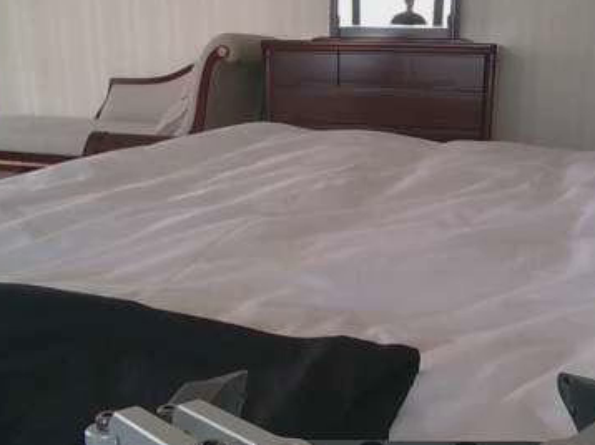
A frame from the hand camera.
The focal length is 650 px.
[request] How far into the scene is the clothes at (50, 399), counting from the camera?
A) 37.8 inches
B) 82.6 inches
C) 17.3 inches
[reply] C
[request] I need to know which of the point at (168, 2) and the point at (526, 382) is farther from the camera.
A) the point at (168, 2)
B) the point at (526, 382)
[reply] A
[request] I need to know if the point at (303, 110) is closer than 60 inches to the camera.
A) No
B) Yes
[reply] A
[request] Please report the distance between the lens and the point at (120, 166).
A) 21.7 inches
B) 46.0 inches
[reply] B
[request] Tell me the distance between the camera and the point at (489, 211).
A) 128.6 inches
B) 53.7 inches
C) 34.7 inches
D) 83.1 inches
[reply] C
